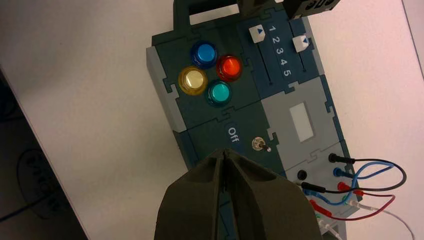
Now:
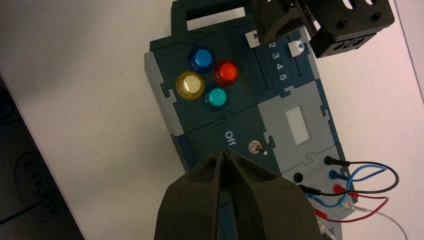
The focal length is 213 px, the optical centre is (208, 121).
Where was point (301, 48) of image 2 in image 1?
[306, 43]
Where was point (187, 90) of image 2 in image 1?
[190, 85]
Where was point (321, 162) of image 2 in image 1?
[326, 159]
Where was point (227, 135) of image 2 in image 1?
[230, 131]
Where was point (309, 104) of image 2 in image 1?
[313, 101]
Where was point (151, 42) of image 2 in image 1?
[153, 37]
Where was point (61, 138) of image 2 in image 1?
[63, 135]
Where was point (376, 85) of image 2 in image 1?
[381, 82]
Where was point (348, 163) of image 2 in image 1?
[353, 160]
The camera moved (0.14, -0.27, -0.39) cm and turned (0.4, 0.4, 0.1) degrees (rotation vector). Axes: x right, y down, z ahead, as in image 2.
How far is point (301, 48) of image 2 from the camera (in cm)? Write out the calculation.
Match in image 1: (306, 43)
Lens distortion: small
Corrected for the turn = (306, 43) rotated by (-0.4, -0.4, -0.1) degrees = (304, 45)
Disparity in x = 304 − 301 = 3 px, too small to triangulate
Depth ≈ 27.4 cm
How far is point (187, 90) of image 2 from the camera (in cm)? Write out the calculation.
Match in image 1: (190, 85)
Lens distortion: small
Corrected for the turn = (190, 85) rotated by (-0.4, -0.4, -0.1) degrees = (188, 87)
Disparity in y = 87 − 90 = -3 px, too small to triangulate
Depth ≈ 23.9 cm
